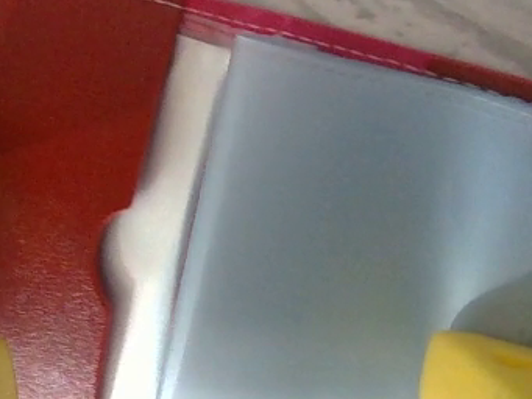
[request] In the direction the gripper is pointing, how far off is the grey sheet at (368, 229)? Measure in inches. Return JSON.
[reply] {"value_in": 0.4}
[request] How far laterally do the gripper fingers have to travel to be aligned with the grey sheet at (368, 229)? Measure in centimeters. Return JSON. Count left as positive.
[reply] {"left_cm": -2.3}
